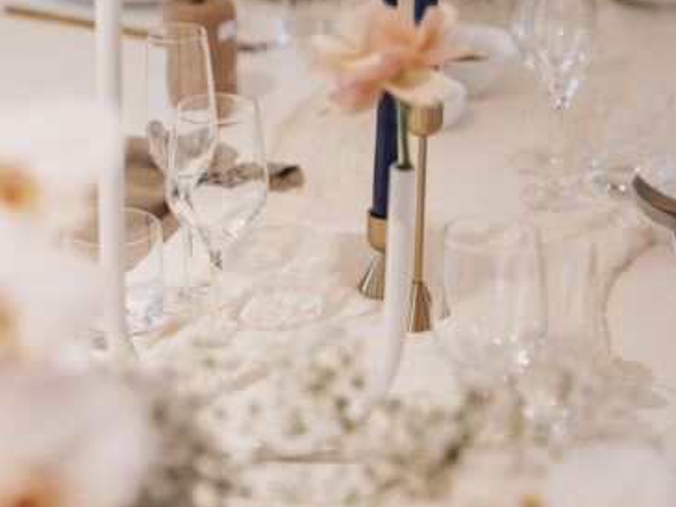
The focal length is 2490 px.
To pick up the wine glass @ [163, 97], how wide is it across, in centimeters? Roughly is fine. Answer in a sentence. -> The span of the wine glass @ [163, 97] from edge to edge is 5 cm.
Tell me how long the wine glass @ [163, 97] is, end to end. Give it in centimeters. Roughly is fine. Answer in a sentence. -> Lengthwise, the wine glass @ [163, 97] comes in at around 23 cm.
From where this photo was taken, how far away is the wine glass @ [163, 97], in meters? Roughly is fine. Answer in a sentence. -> The z-distance from the camera to the wine glass @ [163, 97] is 2.04 m.
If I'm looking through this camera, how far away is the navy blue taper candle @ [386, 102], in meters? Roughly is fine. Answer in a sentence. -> From where the picture was taken, the navy blue taper candle @ [386, 102] is about 1.77 m away.
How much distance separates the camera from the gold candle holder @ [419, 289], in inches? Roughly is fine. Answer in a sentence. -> The distance from the camera to the gold candle holder @ [419, 289] is 76 in.
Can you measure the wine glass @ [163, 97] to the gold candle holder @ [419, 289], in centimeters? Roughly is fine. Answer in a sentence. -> Measured in 3D, the distance from the wine glass @ [163, 97] to the gold candle holder @ [419, 289] is 28 cm.
